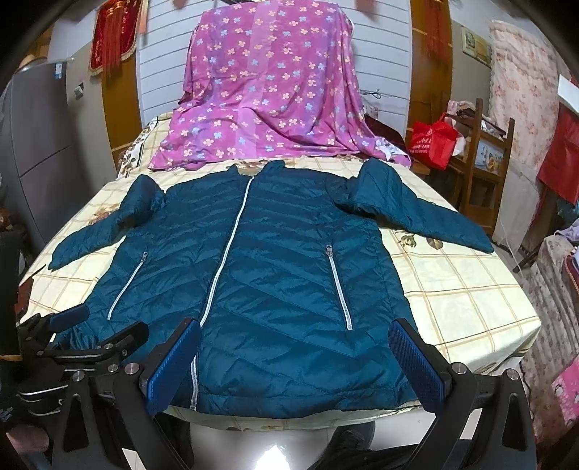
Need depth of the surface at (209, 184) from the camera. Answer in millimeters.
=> 585
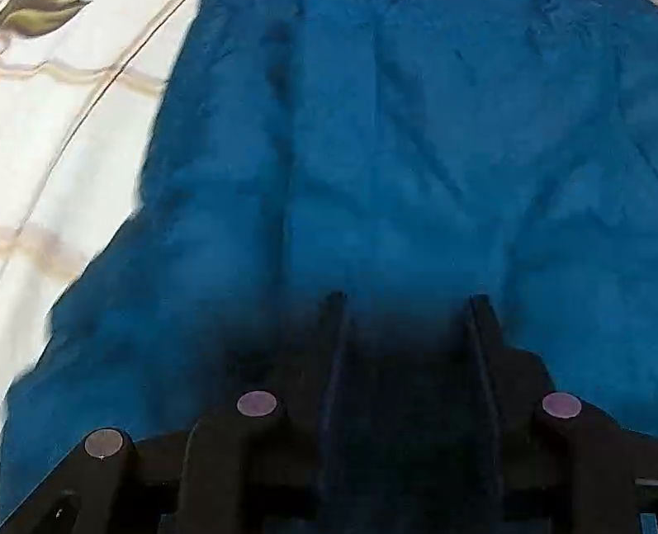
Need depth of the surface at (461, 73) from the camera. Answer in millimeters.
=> 142
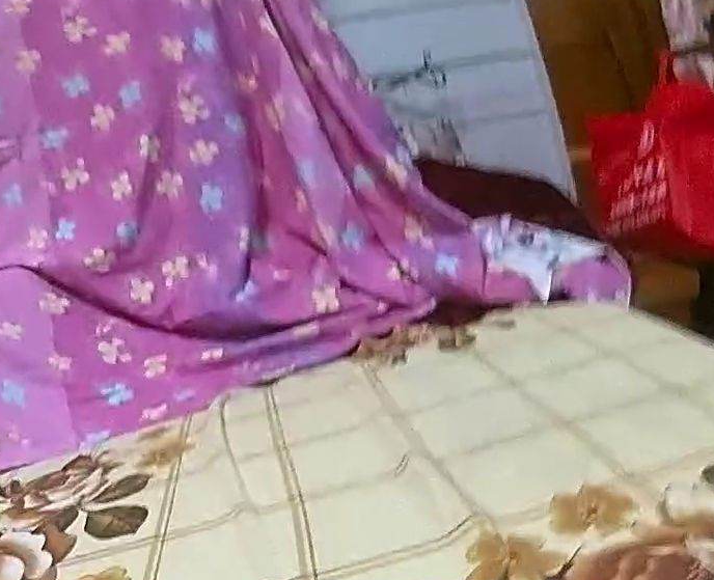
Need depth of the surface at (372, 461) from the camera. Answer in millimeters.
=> 461
